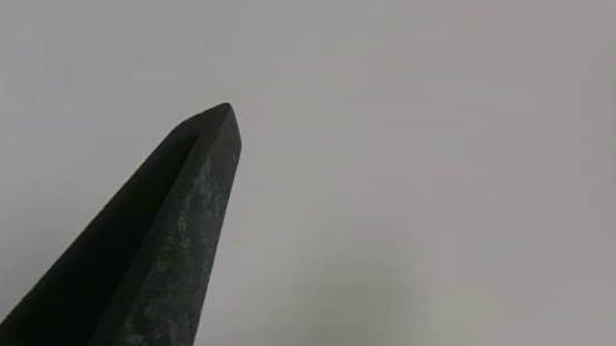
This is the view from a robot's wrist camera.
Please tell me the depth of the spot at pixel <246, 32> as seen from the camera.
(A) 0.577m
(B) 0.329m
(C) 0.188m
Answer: (B) 0.329m
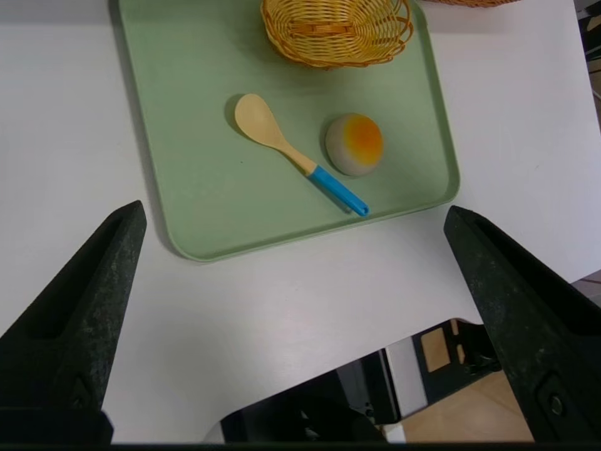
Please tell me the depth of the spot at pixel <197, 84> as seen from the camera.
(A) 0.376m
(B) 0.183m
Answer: (A) 0.376m
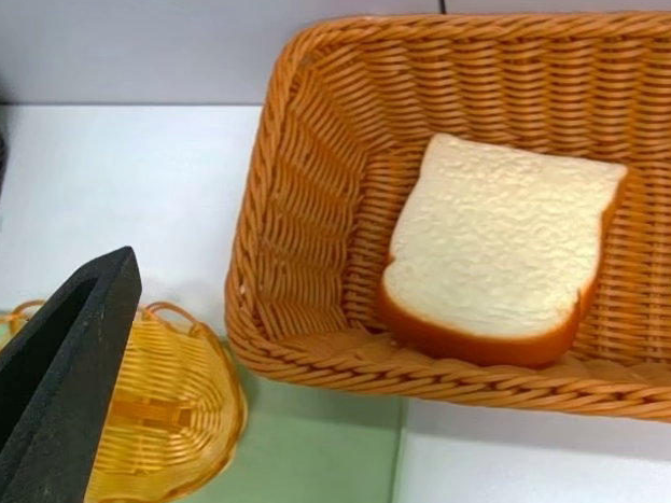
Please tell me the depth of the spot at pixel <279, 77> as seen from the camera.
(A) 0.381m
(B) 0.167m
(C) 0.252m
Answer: (A) 0.381m
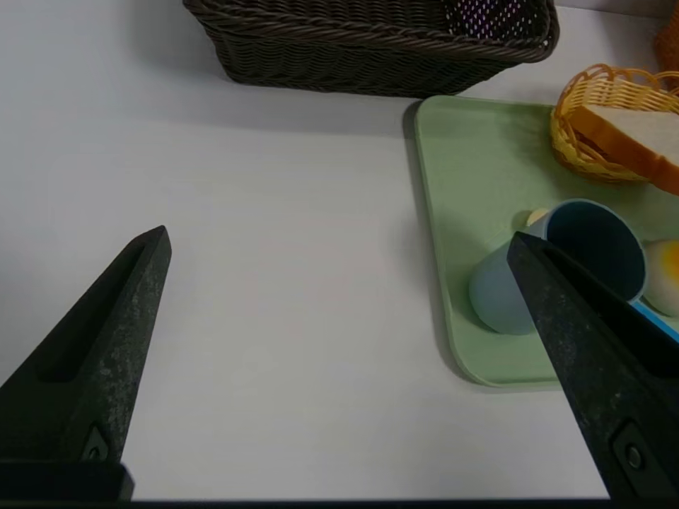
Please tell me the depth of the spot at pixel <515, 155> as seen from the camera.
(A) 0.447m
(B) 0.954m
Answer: (A) 0.447m
